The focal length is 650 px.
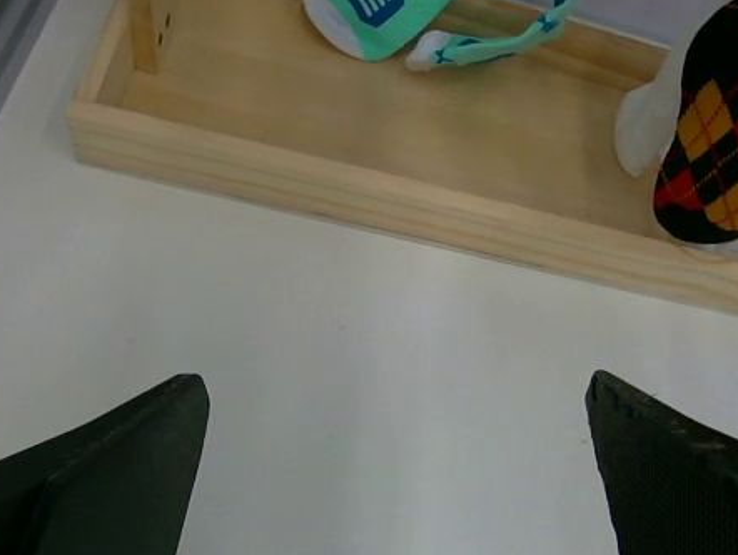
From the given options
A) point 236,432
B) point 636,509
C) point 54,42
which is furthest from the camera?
point 54,42

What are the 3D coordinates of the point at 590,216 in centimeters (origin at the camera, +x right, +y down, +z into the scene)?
(18.6, -5.1, 54.5)

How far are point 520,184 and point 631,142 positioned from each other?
0.115 metres

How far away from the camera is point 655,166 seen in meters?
0.588

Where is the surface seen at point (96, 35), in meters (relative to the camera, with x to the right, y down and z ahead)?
(-0.216, -0.191, 0.527)

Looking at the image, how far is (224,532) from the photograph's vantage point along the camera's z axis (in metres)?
0.374

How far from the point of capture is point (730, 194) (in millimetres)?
441

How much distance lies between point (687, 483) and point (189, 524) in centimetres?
33.6

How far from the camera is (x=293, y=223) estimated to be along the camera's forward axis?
483 millimetres

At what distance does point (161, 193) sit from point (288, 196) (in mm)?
91

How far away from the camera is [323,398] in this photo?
0.425 m

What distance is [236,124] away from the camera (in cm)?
51.0

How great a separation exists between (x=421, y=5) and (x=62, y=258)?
1.129 ft

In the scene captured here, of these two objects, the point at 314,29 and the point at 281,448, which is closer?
the point at 281,448

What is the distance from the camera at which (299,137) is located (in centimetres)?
51.7

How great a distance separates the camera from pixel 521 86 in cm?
60.1

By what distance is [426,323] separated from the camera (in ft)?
1.536

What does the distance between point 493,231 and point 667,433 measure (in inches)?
15.09

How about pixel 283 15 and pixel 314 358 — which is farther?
pixel 283 15

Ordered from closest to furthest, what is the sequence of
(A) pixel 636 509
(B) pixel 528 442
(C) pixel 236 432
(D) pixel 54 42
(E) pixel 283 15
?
(A) pixel 636 509, (C) pixel 236 432, (B) pixel 528 442, (D) pixel 54 42, (E) pixel 283 15

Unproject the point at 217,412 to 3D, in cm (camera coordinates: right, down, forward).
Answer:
(-9.4, 8.4, 40.7)

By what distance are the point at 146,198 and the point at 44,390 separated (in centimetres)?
15.0
